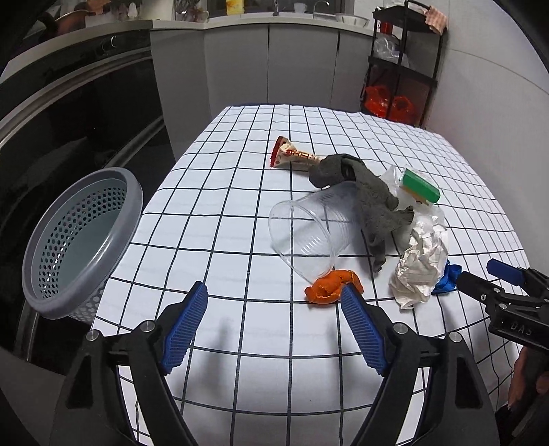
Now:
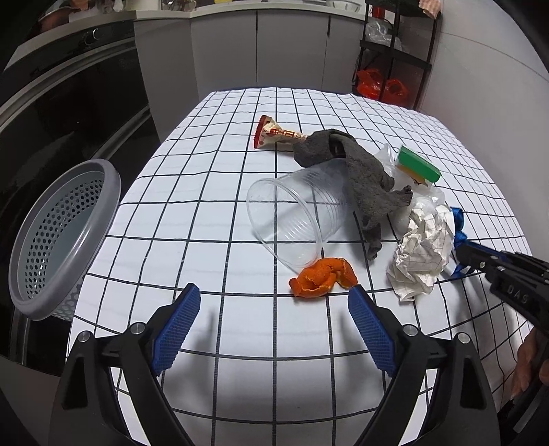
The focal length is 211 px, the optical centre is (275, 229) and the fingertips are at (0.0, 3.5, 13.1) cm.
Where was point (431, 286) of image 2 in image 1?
[428, 295]
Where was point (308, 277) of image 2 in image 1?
[321, 286]
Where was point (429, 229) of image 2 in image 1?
[426, 246]
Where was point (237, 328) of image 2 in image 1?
[256, 329]
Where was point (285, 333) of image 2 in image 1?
[300, 334]
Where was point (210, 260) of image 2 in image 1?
[233, 269]
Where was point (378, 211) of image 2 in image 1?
[383, 230]
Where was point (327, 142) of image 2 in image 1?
[339, 166]
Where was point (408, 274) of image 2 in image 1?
[407, 285]
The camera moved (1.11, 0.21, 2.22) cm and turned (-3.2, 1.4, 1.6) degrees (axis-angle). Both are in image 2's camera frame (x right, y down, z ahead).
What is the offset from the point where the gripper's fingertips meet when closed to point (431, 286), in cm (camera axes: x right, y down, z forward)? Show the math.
Match in image 1: (428, 295)
Lens distortion: too large to triangulate
Estimated depth: about 12.0 cm
Right of the camera: about 11.6 cm
Down from the camera: about 4.2 cm
Offset = (right, down, depth) - fingertips = (11.6, 4.2, 12.0) - (0.0, 3.5, 13.1) = (11.6, 0.7, -1.1) cm
Between the fingers? no
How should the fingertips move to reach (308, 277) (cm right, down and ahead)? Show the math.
Match in image 1: (321, 286)
Lens distortion: small
Corrected for the turn = (321, 286) rotated by (3.2, -1.4, -1.6) degrees = (316, 272)
Shift in x = 316 - 308 = 8 px, too small to triangulate
Estimated depth: about 13.8 cm
Right of the camera = (x - centre x) * depth / focal length = (308 - 275) * 13.8 / 211 = 2.2 cm
Down from the camera = (y - centre y) * depth / focal length = (277 - 229) * 13.8 / 211 = 3.1 cm
Offset = (right, down, depth) - fingertips = (2.2, 3.1, 13.8) - (0.0, 3.5, 13.1) = (2.2, -0.4, 0.7) cm
Between the fingers? maybe
